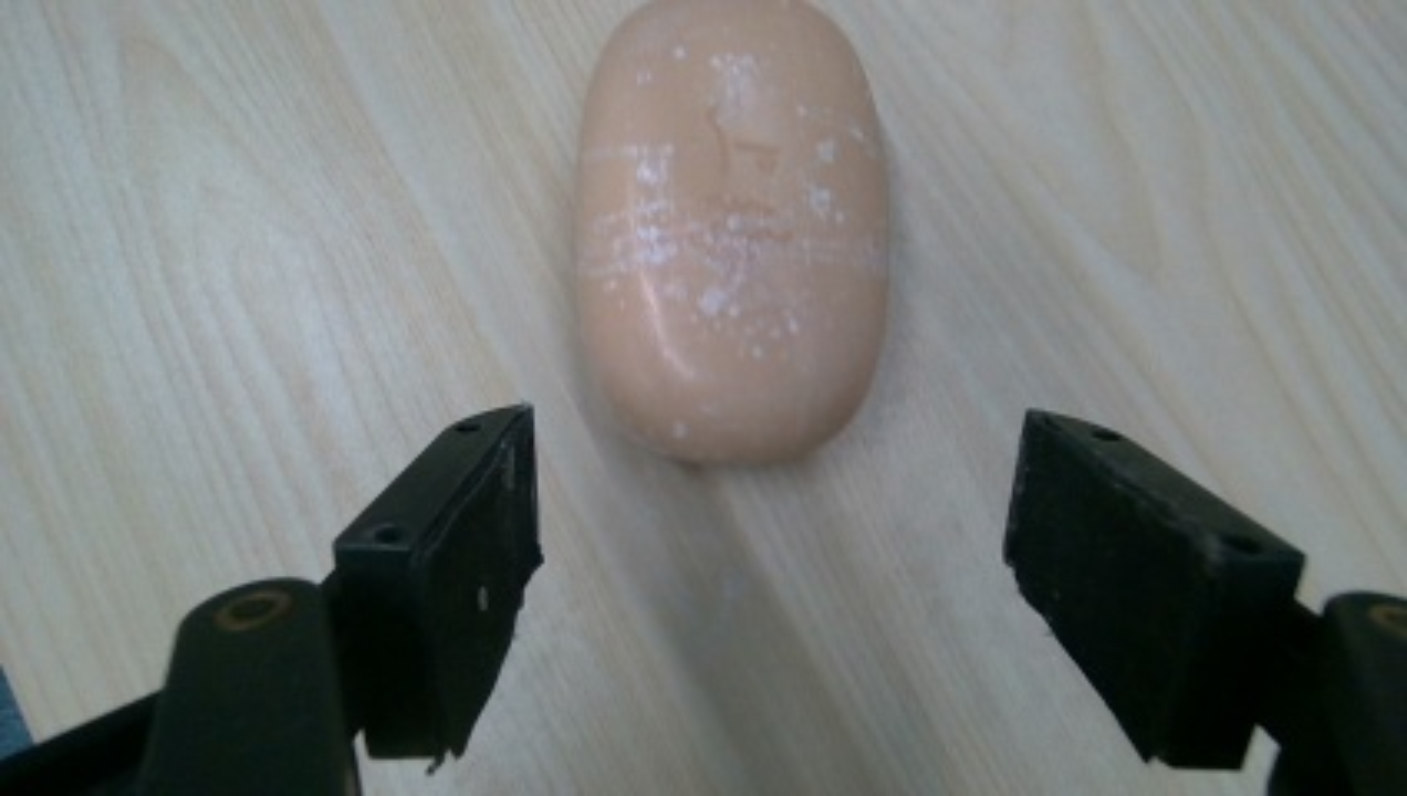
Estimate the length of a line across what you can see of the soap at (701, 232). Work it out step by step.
Physical span ≈ 5.6 cm
Endpoints: (575, 232), (887, 232)
Span in pixels = 887 - 575 = 312 px
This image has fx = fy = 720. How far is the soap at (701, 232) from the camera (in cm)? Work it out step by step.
Depth = focal length × physical span / span in pixels = 720 × 5.6 / 312 = 12.9 cm
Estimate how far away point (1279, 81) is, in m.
0.16
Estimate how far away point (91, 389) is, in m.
0.14
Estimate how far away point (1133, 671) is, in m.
0.07
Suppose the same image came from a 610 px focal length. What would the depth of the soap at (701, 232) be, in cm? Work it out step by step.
Depth = focal length × physical span / span in pixels = 610 × 5.6 / 312 = 10.9 cm
